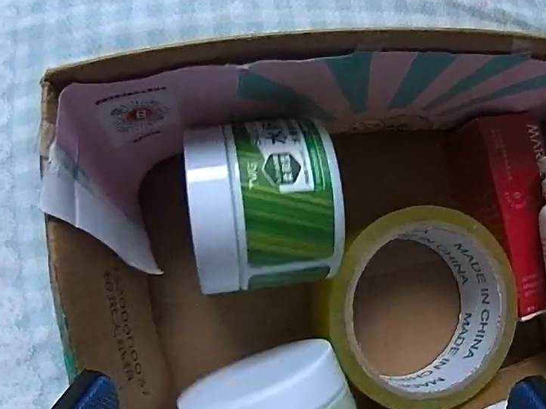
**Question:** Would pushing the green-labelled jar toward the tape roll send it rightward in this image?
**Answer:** yes

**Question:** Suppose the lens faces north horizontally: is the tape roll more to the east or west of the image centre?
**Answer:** east

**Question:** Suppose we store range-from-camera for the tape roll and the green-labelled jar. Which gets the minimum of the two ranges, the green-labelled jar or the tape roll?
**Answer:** the green-labelled jar

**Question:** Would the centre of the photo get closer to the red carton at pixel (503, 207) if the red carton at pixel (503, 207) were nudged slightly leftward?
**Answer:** yes

